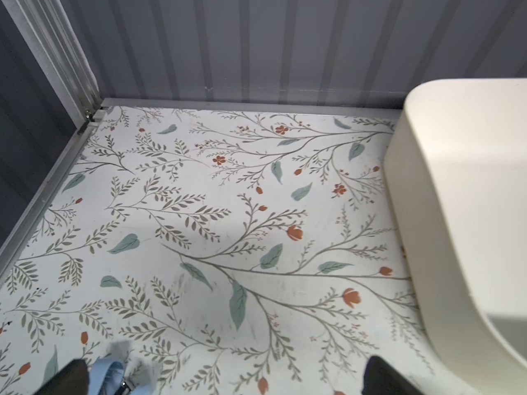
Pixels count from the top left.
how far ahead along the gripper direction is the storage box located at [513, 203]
The storage box located at [513, 203] is 183 mm ahead.
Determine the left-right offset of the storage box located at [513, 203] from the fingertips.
Just about 283 mm right.
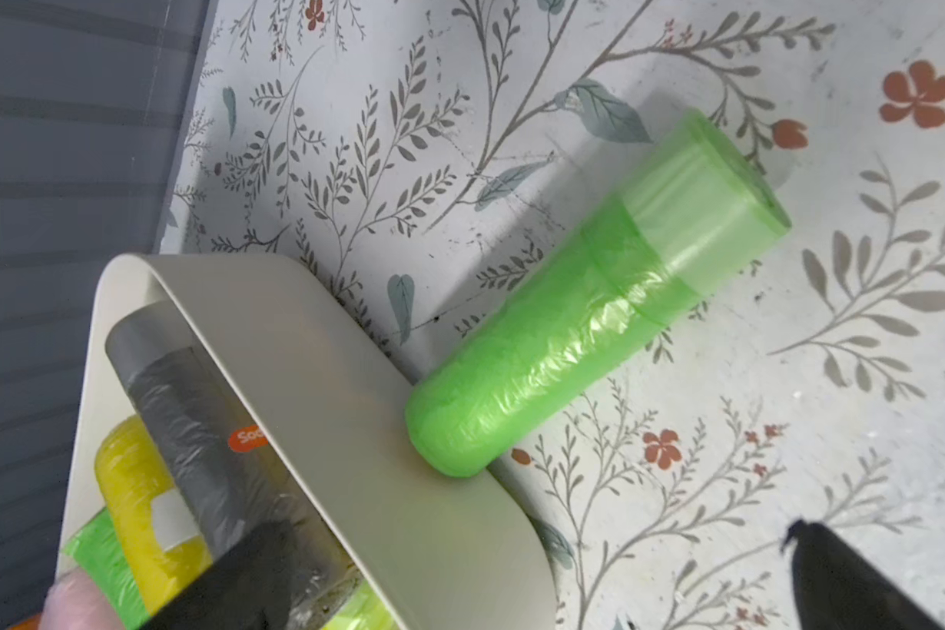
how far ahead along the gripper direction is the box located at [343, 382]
The box located at [343, 382] is 107 mm ahead.
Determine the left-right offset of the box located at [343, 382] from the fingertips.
Just about 85 mm left.
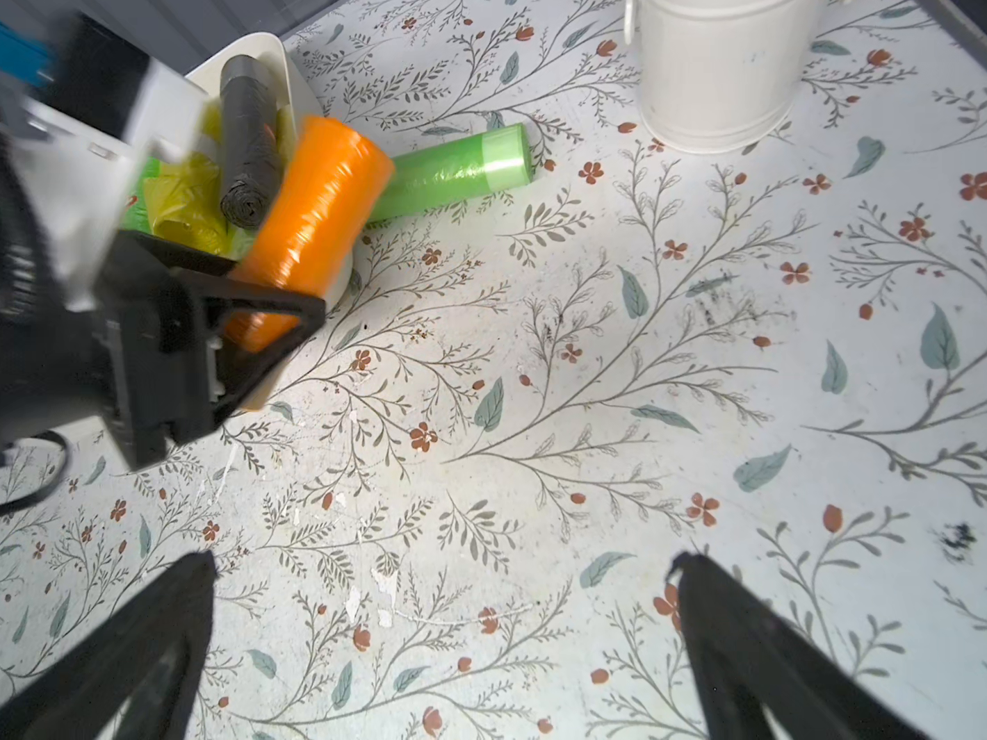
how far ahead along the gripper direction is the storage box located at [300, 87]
The storage box located at [300, 87] is 369 mm ahead.
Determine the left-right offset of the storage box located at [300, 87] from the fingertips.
Just about 128 mm left.
